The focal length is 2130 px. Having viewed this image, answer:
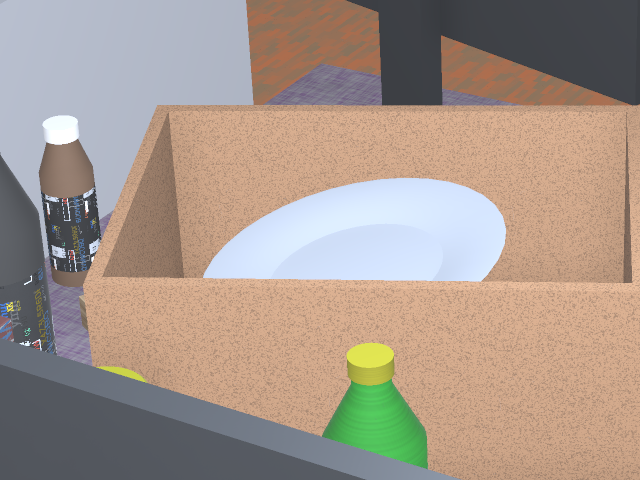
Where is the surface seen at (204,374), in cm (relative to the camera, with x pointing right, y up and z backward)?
(-8.4, -9.8, -154.8)

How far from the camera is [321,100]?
7.140 ft

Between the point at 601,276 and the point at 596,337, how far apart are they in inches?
12.24

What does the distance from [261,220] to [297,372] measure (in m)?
0.240

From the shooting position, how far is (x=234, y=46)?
7.517 ft

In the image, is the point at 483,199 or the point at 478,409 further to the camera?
the point at 483,199

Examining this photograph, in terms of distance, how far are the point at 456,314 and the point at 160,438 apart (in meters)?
0.509

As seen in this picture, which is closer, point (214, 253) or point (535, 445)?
point (535, 445)

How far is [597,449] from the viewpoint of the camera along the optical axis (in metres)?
1.542

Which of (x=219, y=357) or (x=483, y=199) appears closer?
(x=219, y=357)

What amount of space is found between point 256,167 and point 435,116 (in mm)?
159

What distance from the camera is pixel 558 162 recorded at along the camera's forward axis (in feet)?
5.758

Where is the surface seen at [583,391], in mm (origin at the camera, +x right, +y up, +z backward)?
(188, -108, -1520)

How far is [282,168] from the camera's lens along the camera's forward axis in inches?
70.32

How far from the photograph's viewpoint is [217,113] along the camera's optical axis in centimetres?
176.8

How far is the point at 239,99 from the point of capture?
232.3cm

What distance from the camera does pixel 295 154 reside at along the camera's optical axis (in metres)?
1.778
